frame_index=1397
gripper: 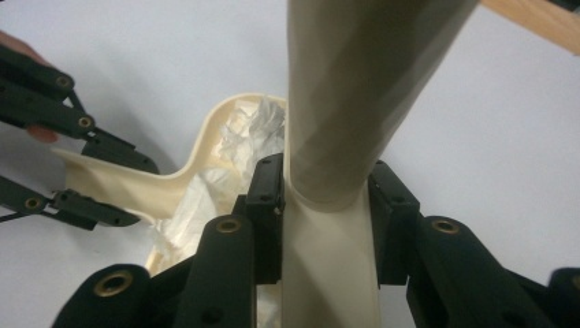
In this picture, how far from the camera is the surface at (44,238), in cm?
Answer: The distance between the lens and the surface at (44,238) is 18 centimetres.
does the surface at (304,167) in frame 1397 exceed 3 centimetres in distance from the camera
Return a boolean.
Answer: True
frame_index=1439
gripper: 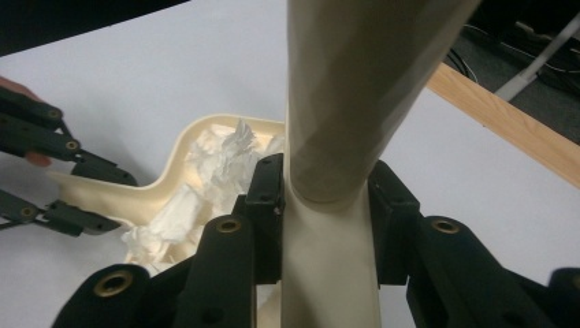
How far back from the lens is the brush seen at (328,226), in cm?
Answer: The brush seen at (328,226) lies at roughly 8 centimetres from the camera.
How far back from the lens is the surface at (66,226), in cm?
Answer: The surface at (66,226) appears at a camera distance of 17 centimetres.
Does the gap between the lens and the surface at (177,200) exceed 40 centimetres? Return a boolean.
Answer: False
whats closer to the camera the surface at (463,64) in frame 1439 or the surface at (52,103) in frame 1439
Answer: Between the surface at (52,103) in frame 1439 and the surface at (463,64) in frame 1439, the nearer to the camera turns out to be the surface at (52,103) in frame 1439.
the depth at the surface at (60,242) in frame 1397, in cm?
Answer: The surface at (60,242) in frame 1397 lies at roughly 18 centimetres from the camera.
